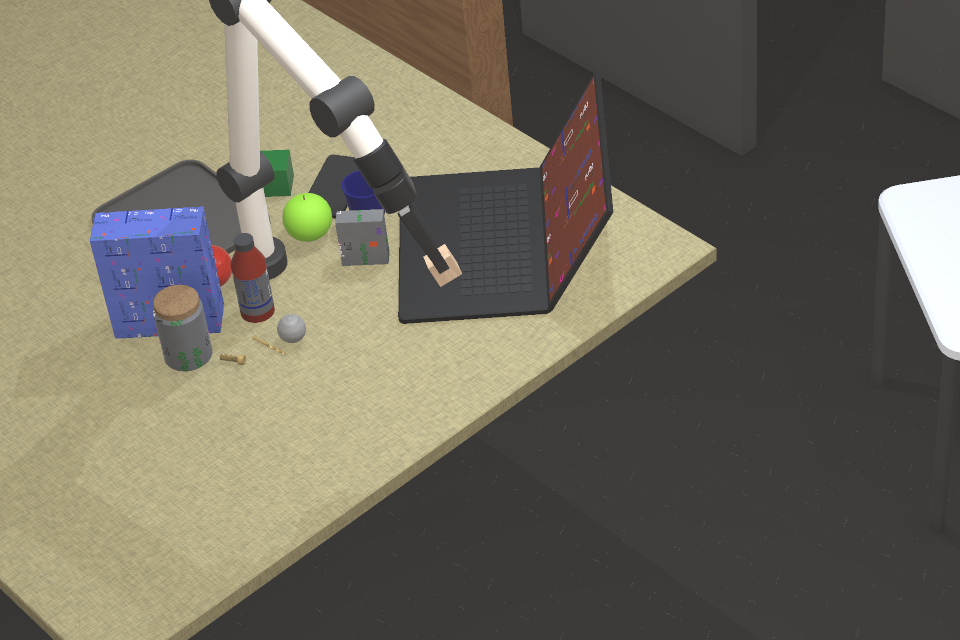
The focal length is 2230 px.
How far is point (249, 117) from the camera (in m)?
3.330
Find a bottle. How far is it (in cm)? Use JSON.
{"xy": [251, 280], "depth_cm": 343.0}
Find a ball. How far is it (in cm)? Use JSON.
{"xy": [291, 328], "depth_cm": 341.7}
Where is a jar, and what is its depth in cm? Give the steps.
Position in the image: (182, 328)
Endpoints: (172, 286), (192, 369)
Span in the image = sqrt((192 - 172)^2 + (369 - 286)^2) = 85 px
Actual span ≈ 13.1 cm
Depth = focal length * actual span / span in the image = 2230 * 13.1 / 85 = 343.7 cm
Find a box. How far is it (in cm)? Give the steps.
Position in the image: (362, 237)
Endpoints: (338, 239), (386, 236)
Span in the image = sqrt((386 - 338)^2 + (239 - 236)^2) = 48 px
Actual span ≈ 7.6 cm
Depth = focal length * actual span / span in the image = 2230 * 7.6 / 48 = 353.1 cm
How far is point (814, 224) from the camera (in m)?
4.596
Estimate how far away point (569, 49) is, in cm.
505.4
